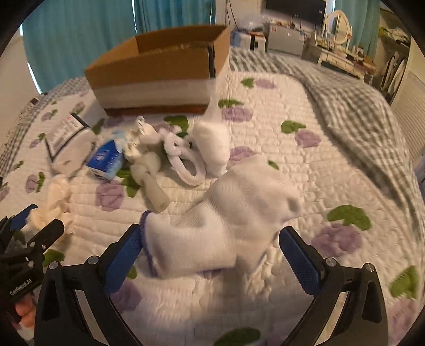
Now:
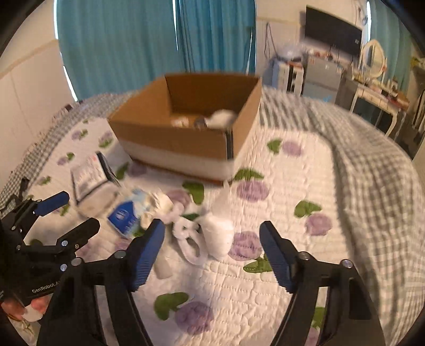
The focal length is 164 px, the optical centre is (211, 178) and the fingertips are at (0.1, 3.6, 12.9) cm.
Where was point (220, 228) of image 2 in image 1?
[215, 130]
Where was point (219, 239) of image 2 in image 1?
[216, 142]
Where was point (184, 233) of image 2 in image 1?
[176, 148]
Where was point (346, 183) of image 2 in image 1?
[323, 106]
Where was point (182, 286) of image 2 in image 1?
[182, 214]
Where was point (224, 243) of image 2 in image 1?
[223, 147]
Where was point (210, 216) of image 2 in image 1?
[202, 122]
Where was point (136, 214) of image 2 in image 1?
[119, 148]
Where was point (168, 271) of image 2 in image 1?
[163, 199]
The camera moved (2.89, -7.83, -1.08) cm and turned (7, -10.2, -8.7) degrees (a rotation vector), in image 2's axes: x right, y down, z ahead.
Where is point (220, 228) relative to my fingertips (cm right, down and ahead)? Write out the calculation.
Same point in image 1: (215, 130)
Lens distortion: small
Without the rotation = (215, 130) rotated by (-7, 10.2, 8.7) degrees = (250, 154)
Shift in y = 154 - 228 = -74 px
Pixels from centre = 154 - 178 = -24 px
Depth = (focal length * move down - pixels from centre * move ahead) / shift = (164 * (-7.83) - (-24) * (-1.08)) / (-74) = (-1284.12 - 25.92) / (-74) = -1310.04 / (-74) = 17.7 cm
Right of the camera = (x - centre x) * depth / focal length = (220 - 211) * 17.7 / 164 = 1.0 cm
Down from the camera = (y - centre y) * depth / focal length = (228 - 178) * 17.7 / 164 = 5.4 cm
Offset = (right, down, depth) - fingertips = (1.0, 5.4, 17.7) - (0.1, 3.6, 12.9) = (0.9, 1.8, 4.8) cm
Between the fingers? no
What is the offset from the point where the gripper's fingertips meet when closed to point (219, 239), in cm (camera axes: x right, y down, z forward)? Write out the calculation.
Same point in image 1: (216, 142)
Lens distortion: small
Without the rotation = (216, 142) rotated by (-7, 10.2, 8.7) degrees = (249, 165)
Shift in y = 165 - 239 = -74 px
Pixels from centre = 165 - 178 = -13 px
Depth = (focal length * move down - pixels from centre * move ahead) / shift = (164 * (-7.83) - (-13) * (-1.08)) / (-74) = (-1284.12 - 14.04) / (-74) = -1298.16 / (-74) = 17.5 cm
Right of the camera: about 0.8 cm
Down from the camera: about 6.8 cm
Offset = (right, down, depth) - fingertips = (0.8, 6.8, 17.5) - (0.1, 3.6, 12.9) = (0.7, 3.2, 4.6) cm
Between the fingers? no
